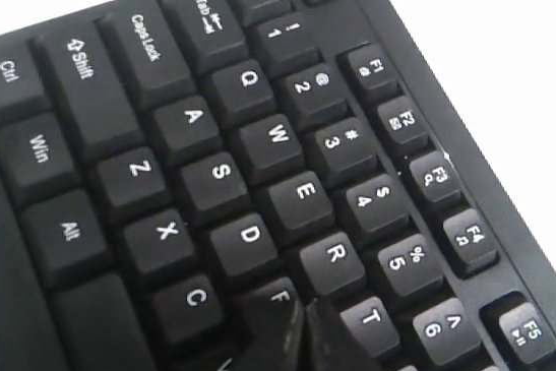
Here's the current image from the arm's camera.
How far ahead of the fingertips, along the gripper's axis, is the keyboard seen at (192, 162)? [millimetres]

33

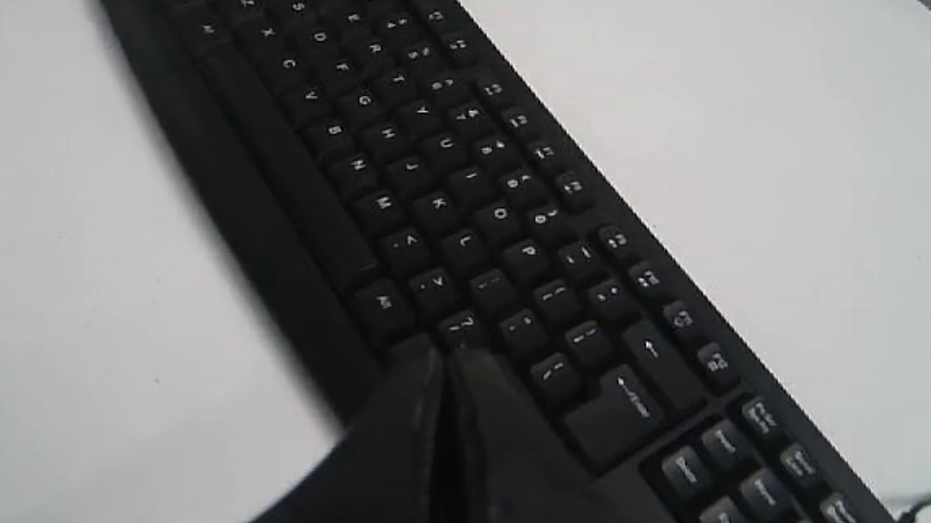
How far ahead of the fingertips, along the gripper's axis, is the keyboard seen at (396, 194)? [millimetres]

193

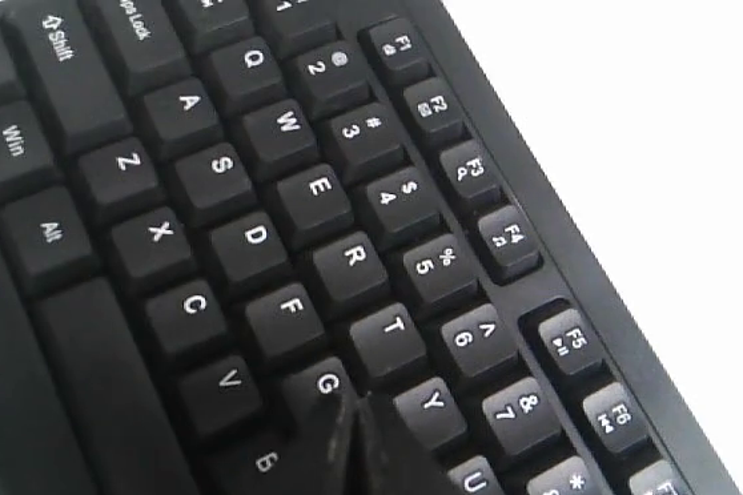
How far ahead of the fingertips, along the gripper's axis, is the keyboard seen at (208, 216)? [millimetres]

48

